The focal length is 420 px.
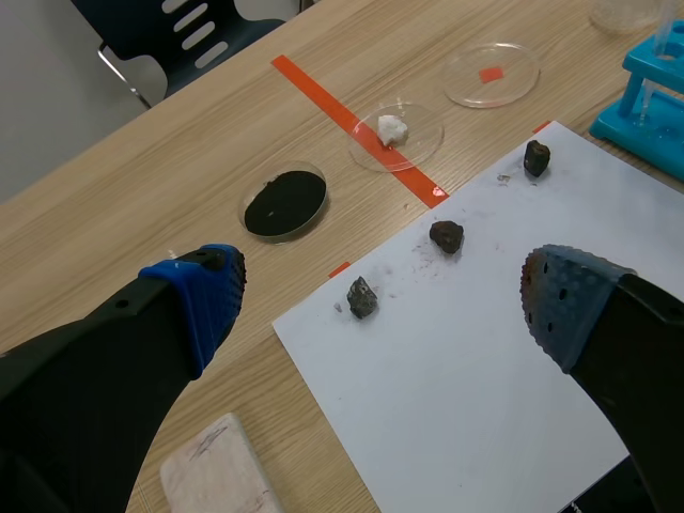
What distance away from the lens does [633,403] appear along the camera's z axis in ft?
0.27

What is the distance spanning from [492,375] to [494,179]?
16.6cm

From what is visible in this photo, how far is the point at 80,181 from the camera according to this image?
0.51 m

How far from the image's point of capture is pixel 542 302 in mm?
107

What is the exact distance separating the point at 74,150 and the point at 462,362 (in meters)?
1.13

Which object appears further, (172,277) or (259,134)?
(259,134)

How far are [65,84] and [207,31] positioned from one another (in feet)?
1.29

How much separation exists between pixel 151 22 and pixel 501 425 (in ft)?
3.78

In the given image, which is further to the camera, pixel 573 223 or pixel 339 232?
pixel 339 232

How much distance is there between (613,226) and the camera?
0.30 meters

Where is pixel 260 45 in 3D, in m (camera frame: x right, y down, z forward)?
(-0.115, -0.294, 0.559)

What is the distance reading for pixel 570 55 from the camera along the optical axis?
401mm

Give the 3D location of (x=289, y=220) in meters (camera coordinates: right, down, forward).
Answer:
(-0.051, -0.040, 0.382)

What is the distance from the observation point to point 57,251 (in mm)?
453

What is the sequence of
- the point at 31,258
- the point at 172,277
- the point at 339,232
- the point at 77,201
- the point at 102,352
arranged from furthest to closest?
the point at 77,201 > the point at 31,258 > the point at 339,232 > the point at 172,277 > the point at 102,352

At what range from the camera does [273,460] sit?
281 millimetres

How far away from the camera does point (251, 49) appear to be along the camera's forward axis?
55.8 centimetres

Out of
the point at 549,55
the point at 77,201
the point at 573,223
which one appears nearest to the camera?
the point at 573,223

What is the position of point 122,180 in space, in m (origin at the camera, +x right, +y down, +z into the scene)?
(-0.261, -0.099, 0.488)

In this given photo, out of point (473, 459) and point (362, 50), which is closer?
point (473, 459)

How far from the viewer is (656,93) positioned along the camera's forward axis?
0.33 metres

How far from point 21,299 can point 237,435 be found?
12.18 inches
